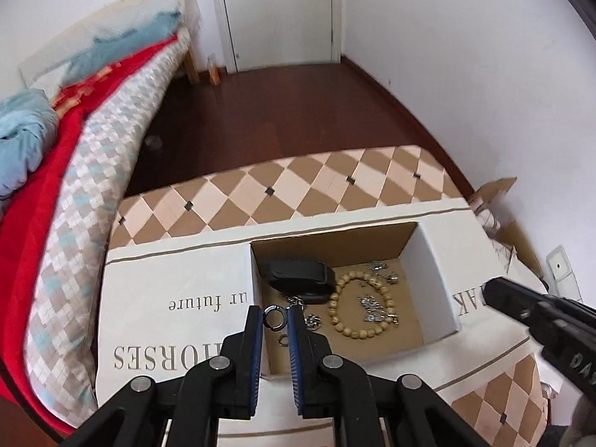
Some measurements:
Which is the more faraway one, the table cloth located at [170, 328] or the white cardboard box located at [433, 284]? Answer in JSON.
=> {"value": "table cloth"}
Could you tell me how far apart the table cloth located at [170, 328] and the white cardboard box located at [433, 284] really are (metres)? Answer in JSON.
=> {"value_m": 0.285}
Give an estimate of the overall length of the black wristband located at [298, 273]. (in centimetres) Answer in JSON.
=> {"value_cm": 6.9}
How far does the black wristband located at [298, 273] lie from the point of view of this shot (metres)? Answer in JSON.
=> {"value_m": 0.236}
